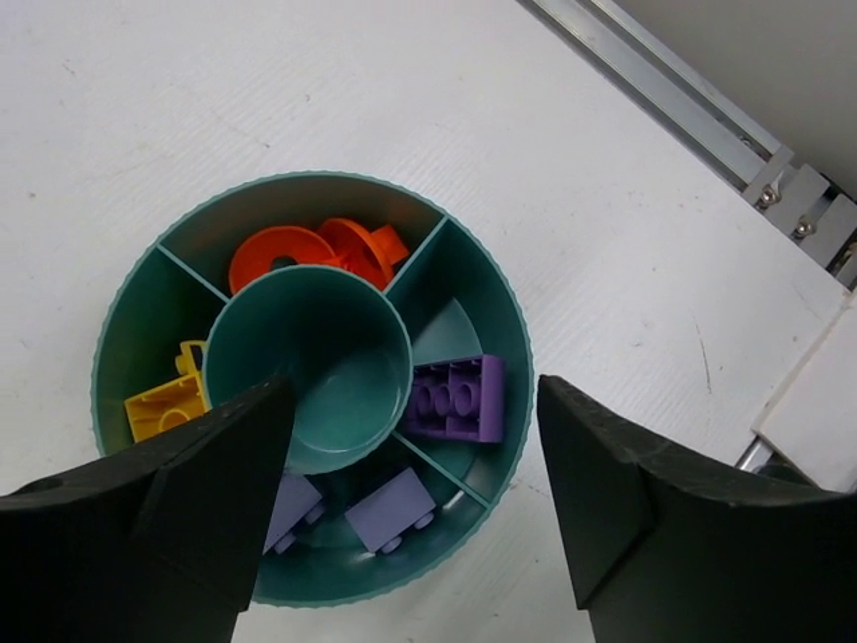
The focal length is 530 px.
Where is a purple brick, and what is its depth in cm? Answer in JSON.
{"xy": [399, 505], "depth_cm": 20.3}
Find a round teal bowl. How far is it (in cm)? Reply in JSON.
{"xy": [450, 298], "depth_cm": 25.4}
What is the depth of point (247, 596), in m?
0.115
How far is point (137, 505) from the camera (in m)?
0.073
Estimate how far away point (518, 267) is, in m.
0.291
